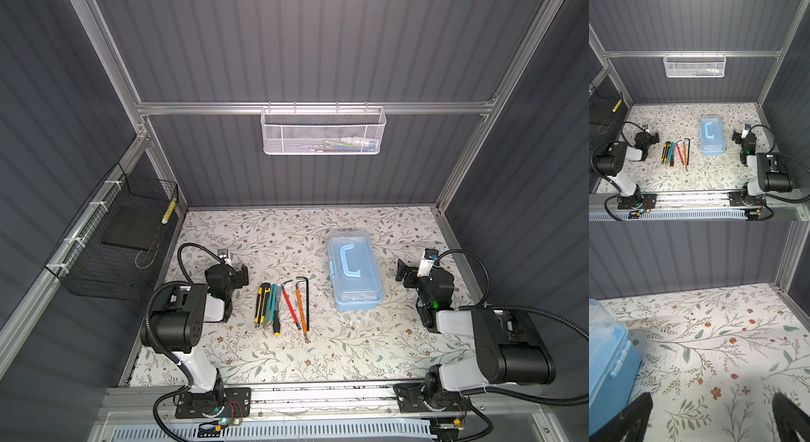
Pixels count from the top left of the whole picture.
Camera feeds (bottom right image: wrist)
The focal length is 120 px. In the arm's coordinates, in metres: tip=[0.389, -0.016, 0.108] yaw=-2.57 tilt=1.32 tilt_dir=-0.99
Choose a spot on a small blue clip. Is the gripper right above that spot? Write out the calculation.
Small blue clip: pixel (620, 361)
Spot straight below the gripper: (714, 432)
Gap right in the picture: about -0.128 m
Gap up in the picture: about 0.064 m
Picture right, in the arm's axes = (cos(yaw), sin(yaw)) = (cos(-2.57), sin(-2.57)) = (-0.841, -0.541)
Picture up, in the arm's axes = (-sin(yaw), cos(yaw)) = (0.541, -0.841)
Move = gap right * picture right + gap up * picture up = -0.128 * (-0.841, -0.541) + 0.064 * (0.541, -0.841) = (0.142, 0.015) m
New position = tip + move = (0.389, -0.016) + (0.142, 0.015) = (0.531, -0.001) m
Distance to move = sqrt(0.142^2 + 0.015^2) = 0.143 m
Lined up (within 0.02 m)? 0.143 >= 0.02, so no
